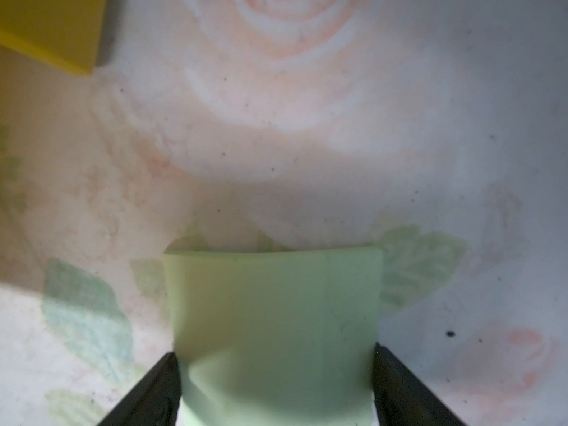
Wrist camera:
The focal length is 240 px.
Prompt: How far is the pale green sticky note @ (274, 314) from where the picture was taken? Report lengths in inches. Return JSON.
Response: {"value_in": 3.1}

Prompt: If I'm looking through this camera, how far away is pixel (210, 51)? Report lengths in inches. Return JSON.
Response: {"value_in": 3.0}

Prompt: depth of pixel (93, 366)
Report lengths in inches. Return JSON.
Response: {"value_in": 3.6}

